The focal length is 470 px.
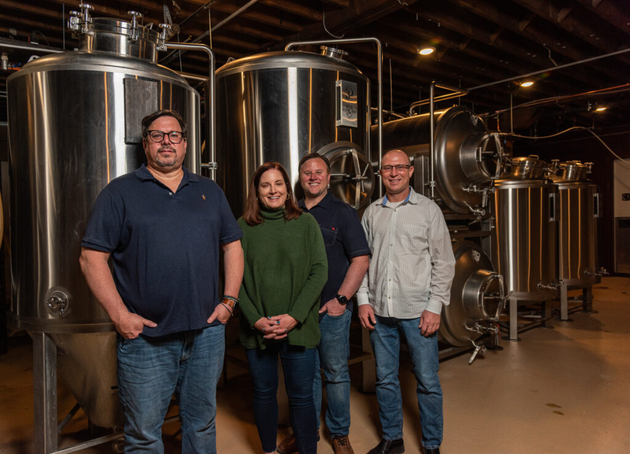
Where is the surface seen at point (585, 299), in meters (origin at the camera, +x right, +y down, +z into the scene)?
(3.70, 0.99, 6.39)

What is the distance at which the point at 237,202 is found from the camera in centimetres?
298

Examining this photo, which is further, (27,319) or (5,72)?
(5,72)

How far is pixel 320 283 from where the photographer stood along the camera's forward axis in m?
2.13

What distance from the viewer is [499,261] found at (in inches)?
202

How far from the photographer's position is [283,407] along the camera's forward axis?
2.92 metres

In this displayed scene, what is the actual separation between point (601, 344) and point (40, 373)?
4.99m

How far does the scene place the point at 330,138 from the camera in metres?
2.99

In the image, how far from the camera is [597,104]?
699cm

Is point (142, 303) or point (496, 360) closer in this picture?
point (142, 303)

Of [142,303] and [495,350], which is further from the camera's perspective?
[495,350]

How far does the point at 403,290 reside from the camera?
7.94ft

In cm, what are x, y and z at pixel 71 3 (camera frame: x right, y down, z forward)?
(-195, -179, 375)

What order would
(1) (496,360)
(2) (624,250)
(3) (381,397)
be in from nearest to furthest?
(3) (381,397), (1) (496,360), (2) (624,250)

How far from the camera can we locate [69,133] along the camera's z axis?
2143 mm

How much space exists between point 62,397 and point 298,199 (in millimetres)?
2553

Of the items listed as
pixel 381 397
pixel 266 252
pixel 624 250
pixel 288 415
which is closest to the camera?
pixel 266 252

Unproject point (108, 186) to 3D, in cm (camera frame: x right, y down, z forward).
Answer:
(-77, -15, 173)

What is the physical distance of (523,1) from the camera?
387cm

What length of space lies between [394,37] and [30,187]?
3.76 metres

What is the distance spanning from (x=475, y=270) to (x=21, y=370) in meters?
4.08

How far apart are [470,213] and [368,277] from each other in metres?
2.03

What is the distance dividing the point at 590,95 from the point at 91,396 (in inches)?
267
